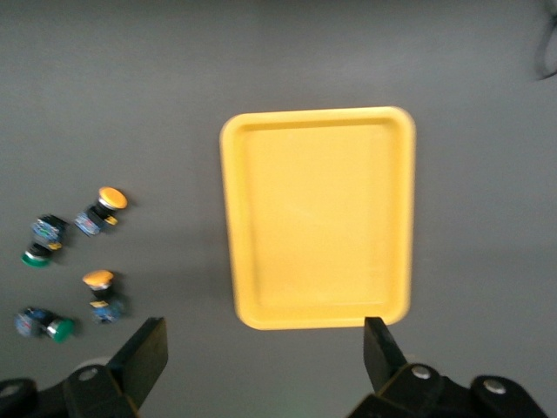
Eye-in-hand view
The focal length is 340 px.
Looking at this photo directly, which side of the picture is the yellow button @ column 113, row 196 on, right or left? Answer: left
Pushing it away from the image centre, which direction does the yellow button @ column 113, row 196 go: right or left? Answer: left
